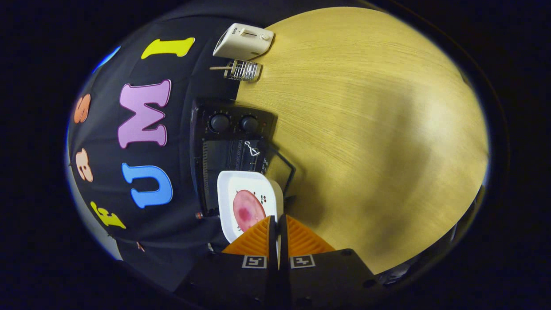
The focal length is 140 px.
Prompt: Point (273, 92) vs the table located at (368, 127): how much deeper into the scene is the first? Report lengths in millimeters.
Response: Something like 167 mm.

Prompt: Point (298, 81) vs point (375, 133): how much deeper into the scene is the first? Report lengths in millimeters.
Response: Something like 109 mm.

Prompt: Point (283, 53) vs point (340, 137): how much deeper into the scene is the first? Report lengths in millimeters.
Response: Something like 88 mm.

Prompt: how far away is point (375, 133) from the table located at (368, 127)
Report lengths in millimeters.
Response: About 17 mm apart.

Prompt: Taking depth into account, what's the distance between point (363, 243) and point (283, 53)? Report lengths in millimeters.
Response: Best guess: 568 mm.

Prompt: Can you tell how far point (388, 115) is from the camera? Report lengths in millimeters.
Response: 155 mm from the camera.

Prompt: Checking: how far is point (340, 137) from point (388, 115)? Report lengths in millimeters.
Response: Close to 98 mm.

